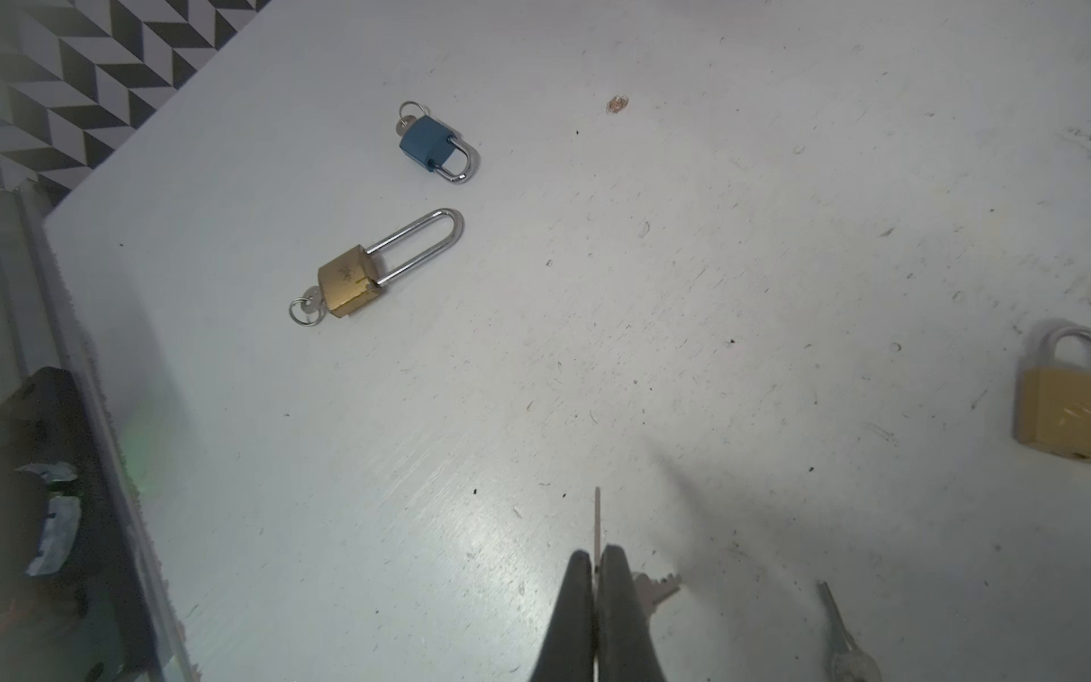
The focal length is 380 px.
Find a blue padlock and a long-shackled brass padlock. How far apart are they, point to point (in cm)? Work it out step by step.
Blue padlock: pixel (429, 140), depth ≈ 21.8 cm
Long-shackled brass padlock: pixel (350, 278), depth ≈ 20.1 cm
Offset in the image plane ≈ 8.6 cm
Depth offset = 21.8 - 20.1 = 1.7 cm
Total distance = √(offset in the image plane² + depth offset²) = √(8.6² + 1.7²) = 8.8 cm
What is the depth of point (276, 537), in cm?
18.3
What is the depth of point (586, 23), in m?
0.231
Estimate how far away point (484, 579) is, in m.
0.157
